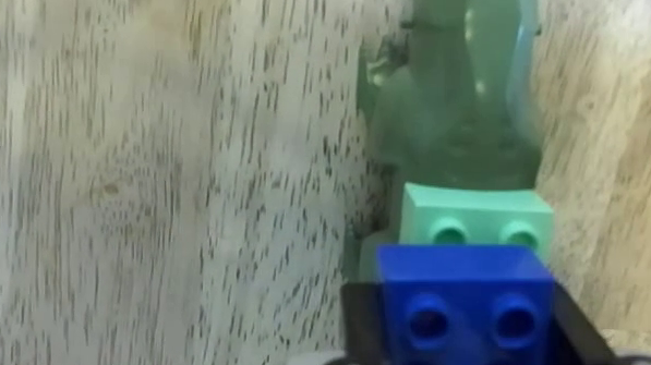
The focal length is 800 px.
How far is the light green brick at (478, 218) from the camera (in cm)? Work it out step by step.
Real size ≈ 3.4 cm
Edge pixels: (402, 209), (552, 227)
Size in the image = sqrt((552 - 402)^2 + (227 - 209)^2) = 151 px
Distance = focal length * real size / size in the image = 800 * 3.4 / 151 = 18.0 cm
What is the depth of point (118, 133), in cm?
23.6
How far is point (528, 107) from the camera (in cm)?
18.8
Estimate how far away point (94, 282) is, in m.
0.254
